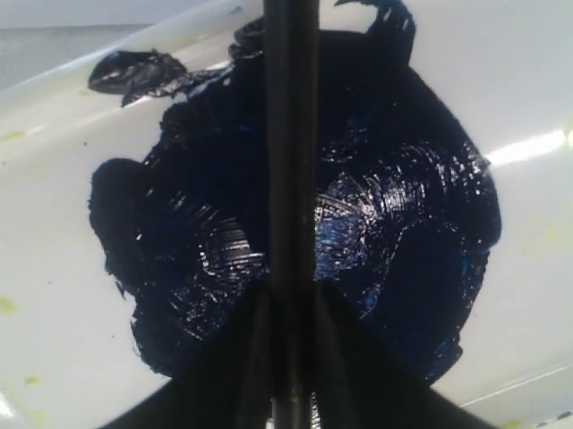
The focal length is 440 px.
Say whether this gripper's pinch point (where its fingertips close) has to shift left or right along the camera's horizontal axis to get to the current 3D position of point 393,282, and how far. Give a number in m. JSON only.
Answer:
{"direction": "right", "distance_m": 0.036}

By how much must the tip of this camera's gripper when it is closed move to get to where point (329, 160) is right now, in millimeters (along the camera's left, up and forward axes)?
(-12, 42, 17)

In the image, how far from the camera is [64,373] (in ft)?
0.53

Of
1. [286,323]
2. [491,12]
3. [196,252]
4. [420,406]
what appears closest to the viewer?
[420,406]

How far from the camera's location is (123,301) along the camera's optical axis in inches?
5.91

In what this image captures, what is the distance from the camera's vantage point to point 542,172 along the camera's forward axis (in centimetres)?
14.5

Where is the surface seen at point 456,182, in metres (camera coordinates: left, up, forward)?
(-0.055, 0.004, 0.144)

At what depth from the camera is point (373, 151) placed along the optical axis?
137mm

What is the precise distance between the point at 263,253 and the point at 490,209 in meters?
0.08

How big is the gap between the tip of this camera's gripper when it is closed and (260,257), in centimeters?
3.1

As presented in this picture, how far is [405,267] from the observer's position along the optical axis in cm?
15.5

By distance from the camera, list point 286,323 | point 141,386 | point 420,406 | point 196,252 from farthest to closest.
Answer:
point 141,386 > point 196,252 > point 286,323 > point 420,406

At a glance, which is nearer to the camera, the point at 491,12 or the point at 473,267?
the point at 491,12

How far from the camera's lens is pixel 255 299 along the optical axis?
0.10m

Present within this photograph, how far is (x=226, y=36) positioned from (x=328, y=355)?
85mm

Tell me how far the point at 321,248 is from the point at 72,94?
0.09m

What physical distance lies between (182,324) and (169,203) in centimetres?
4.7

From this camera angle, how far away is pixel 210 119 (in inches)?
5.09

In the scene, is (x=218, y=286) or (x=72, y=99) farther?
(x=218, y=286)

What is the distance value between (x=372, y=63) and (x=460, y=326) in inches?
4.14

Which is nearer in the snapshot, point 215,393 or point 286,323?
point 215,393

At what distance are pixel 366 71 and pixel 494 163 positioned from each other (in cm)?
5.3

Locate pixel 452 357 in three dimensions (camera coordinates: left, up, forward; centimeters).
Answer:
(-6.5, -6.4, 17.4)

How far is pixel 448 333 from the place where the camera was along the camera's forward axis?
168 mm

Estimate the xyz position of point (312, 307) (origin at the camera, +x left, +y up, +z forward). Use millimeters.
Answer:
(-6, -27, 104)

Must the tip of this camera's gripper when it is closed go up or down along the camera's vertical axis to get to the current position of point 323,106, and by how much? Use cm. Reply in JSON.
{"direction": "up", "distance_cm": 5.8}

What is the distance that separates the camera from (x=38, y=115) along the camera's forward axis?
0.12 metres
